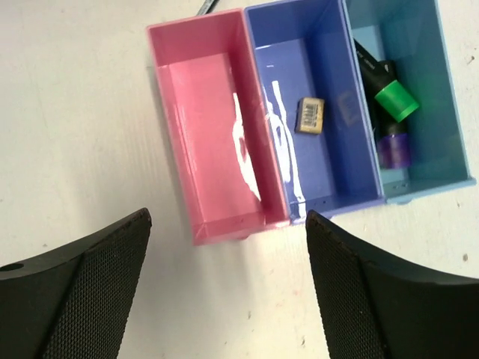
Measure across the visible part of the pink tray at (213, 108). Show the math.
True span ≈ 16.8 cm
Opposite edges: (193, 18), (243, 237)
Span in pixels = √((243 − 193)² + (237 − 18)²) = 225 px
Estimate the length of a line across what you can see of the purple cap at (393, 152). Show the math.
True span ≈ 3.3 cm
Opposite edges: (391, 134), (396, 168)
Span in pixels = √((396 − 391)² + (168 − 134)²) = 34 px
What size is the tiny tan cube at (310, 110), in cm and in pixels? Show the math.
True span ≈ 3.2 cm
Opposite edges: (308, 132), (312, 98)
Span in pixels = √((312 − 308)² + (132 − 98)²) = 34 px
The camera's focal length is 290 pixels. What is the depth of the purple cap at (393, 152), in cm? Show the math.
Distance = focal length × true span / span in pixels = 290 × 3.3 / 34 = 28.1 cm
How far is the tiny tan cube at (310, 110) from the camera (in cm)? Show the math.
Distance = focal length × true span / span in pixels = 290 × 3.2 / 34 = 27.3 cm
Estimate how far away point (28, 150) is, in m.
0.282
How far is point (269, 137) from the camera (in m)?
0.219
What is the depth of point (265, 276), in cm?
29.3
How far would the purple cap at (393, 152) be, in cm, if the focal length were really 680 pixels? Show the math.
Distance = focal length × true span / span in pixels = 680 × 3.3 / 34 = 66.0 cm
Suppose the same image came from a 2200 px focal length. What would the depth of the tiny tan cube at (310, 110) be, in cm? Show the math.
Distance = focal length × true span / span in pixels = 2200 × 3.2 / 34 = 207.1 cm
